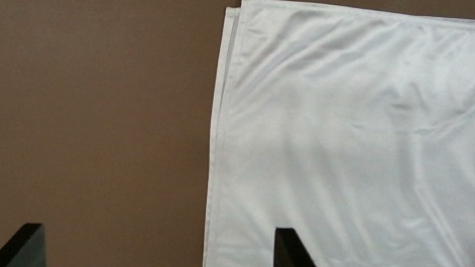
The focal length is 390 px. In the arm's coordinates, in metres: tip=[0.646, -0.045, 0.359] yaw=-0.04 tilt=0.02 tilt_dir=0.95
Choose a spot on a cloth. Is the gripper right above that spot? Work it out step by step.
Cloth: at (357, 123)
Going straight down, the gripper lands at: (174, 126)
Gap right in the image ≈ 0.247 m
Gap up in the image ≈ -0.001 m
Image right, in the arm's axes = (cos(yaw), sin(yaw)) = (cos(-0.04), sin(-0.04)) = (0.999, -0.040)
Image up, in the arm's axes = (-sin(yaw), cos(yaw)) = (0.040, 0.999)
Move = gap right × image right + gap up × image up = 0.247 × (0.999, -0.040) + (-0.001) × (0.040, 0.999) = (0.247, -0.011) m
Target = tip + move = (0.646, -0.045) + (0.247, -0.011) = (0.893, -0.056) m
Length of the move = √(0.247² + (-0.011)²) = 0.247 m
Lined up (within 0.02 m)? 0.247 ≥ 0.02, so no
